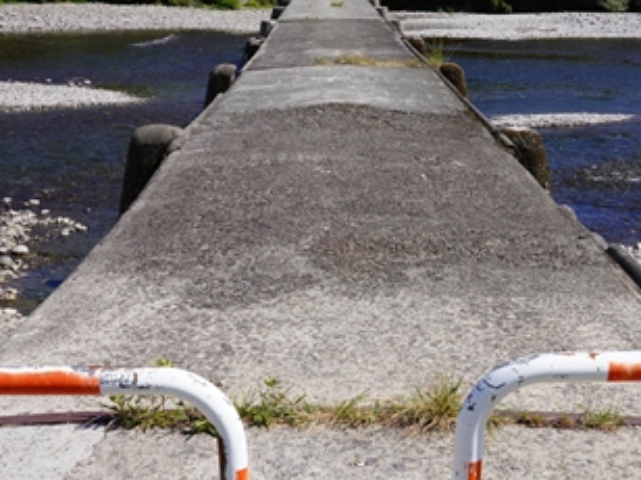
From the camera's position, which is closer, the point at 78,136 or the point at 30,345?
the point at 30,345

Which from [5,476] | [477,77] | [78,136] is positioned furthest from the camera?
[477,77]

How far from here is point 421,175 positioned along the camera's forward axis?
19.9ft

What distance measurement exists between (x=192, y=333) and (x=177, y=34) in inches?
959

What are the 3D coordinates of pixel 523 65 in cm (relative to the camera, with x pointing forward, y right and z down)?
(2042, 447, -385)

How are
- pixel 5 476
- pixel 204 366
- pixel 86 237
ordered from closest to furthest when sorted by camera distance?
pixel 5 476 → pixel 204 366 → pixel 86 237

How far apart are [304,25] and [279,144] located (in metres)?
9.87

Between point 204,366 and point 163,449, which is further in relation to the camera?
point 204,366

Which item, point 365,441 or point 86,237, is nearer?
point 365,441

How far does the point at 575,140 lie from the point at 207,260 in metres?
9.35

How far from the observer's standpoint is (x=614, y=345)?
347 centimetres

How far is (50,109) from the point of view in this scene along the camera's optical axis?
15.0 metres

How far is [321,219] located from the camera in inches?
203

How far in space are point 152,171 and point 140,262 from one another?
237 centimetres

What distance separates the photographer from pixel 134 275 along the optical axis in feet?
14.3

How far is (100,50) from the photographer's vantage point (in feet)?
76.0

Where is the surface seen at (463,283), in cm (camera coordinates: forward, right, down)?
(419, 64, 19)

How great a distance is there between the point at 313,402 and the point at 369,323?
73cm

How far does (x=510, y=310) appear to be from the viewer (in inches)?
152

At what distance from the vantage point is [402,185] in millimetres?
5814

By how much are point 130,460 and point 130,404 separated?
0.89ft

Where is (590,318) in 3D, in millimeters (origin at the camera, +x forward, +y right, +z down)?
(3742, 1082, 317)

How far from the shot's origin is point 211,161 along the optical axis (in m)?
6.56
